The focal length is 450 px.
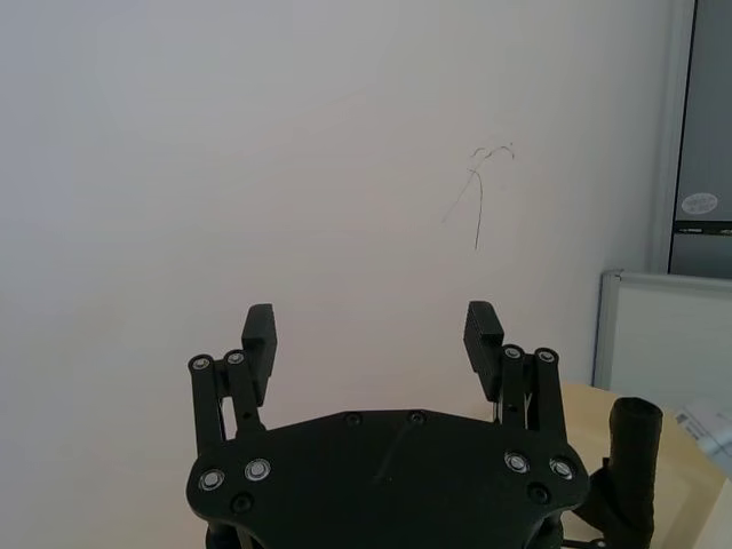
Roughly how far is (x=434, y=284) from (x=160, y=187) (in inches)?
14.01

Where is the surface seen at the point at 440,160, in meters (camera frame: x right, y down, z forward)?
(0.093, -0.142, 0.553)

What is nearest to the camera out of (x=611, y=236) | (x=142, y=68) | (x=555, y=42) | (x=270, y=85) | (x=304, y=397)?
(x=142, y=68)

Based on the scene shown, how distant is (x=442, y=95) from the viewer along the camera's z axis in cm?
53.4

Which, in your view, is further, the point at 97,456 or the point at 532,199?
the point at 532,199

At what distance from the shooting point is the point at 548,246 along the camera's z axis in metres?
0.764

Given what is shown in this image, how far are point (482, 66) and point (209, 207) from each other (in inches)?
15.93

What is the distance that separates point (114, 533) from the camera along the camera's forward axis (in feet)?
1.152

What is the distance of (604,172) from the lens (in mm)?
848

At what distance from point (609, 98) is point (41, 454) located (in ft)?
3.109

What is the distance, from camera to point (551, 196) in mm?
741

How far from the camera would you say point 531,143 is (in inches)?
26.65

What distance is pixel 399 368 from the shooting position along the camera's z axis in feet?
1.869

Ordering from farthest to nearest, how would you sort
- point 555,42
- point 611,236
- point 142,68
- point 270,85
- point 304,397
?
point 611,236 > point 555,42 > point 304,397 > point 270,85 > point 142,68

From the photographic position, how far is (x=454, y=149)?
56.6 centimetres

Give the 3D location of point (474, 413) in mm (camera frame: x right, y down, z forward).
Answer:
(169, 213, 697)

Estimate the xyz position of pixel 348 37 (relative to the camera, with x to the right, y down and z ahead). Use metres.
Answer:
(-0.016, -0.232, 0.434)

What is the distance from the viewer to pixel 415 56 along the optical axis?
49.6 cm

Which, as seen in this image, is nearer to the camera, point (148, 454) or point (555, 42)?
point (148, 454)

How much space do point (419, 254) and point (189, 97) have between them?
12.33 inches

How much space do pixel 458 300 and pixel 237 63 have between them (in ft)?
1.338

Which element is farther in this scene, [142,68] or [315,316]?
[315,316]

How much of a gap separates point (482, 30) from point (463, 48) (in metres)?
0.045
